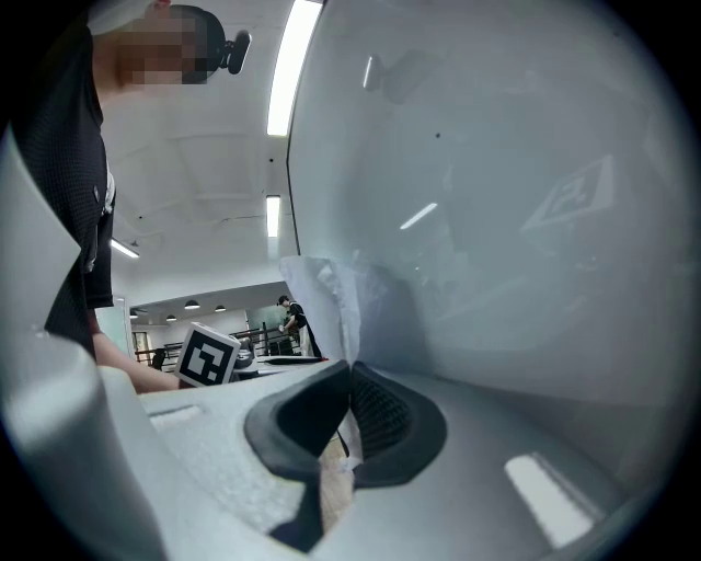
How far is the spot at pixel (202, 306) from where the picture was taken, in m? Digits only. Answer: 4.023
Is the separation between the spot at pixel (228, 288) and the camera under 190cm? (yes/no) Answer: No.
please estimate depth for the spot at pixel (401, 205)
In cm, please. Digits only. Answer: 8.1
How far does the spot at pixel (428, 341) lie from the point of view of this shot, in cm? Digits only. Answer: 7.8
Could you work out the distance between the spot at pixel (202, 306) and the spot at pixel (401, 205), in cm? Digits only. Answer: 612.8
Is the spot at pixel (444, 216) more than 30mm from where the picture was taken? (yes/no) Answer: Yes.
